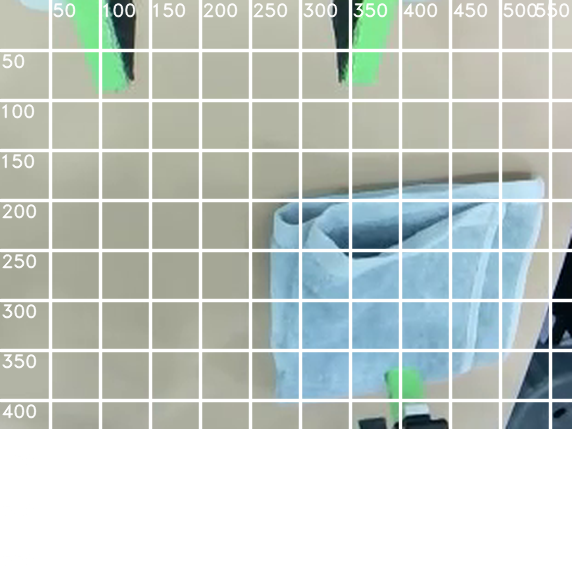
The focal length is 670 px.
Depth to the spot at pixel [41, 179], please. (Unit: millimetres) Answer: 393 mm
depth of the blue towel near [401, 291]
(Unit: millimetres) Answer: 486 mm
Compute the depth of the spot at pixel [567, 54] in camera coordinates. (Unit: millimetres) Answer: 408 mm
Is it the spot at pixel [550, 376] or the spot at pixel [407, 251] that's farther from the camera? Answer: the spot at pixel [550, 376]
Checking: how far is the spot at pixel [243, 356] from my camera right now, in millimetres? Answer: 495 mm
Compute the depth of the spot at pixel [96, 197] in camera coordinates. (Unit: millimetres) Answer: 406 mm
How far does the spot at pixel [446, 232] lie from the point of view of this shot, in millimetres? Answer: 448 mm
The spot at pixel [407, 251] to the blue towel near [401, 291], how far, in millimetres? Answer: 61 mm
